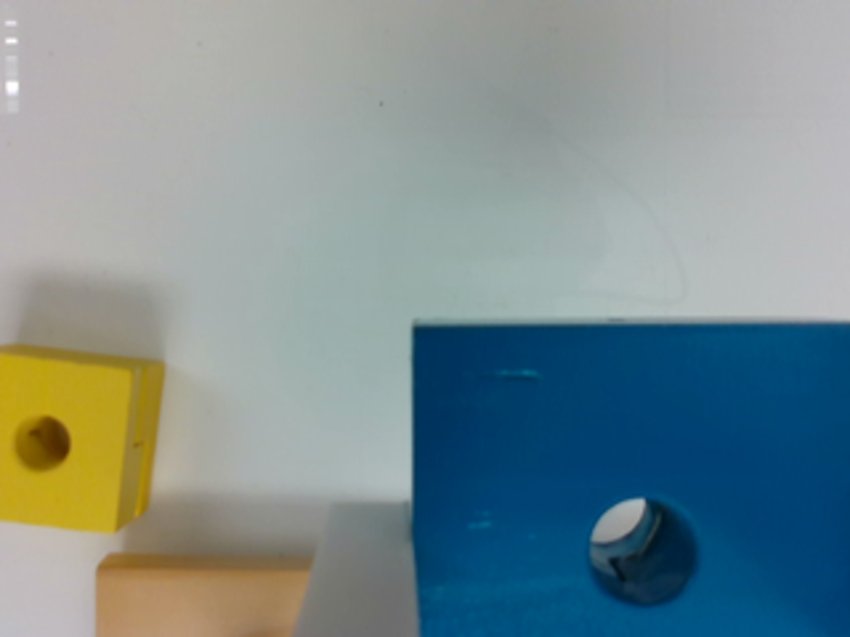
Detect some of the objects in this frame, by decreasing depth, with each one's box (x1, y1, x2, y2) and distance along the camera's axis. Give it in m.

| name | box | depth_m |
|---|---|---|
| light wooden block | [96, 555, 311, 637] | 0.257 |
| yellow block with hole | [0, 345, 165, 533] | 0.244 |

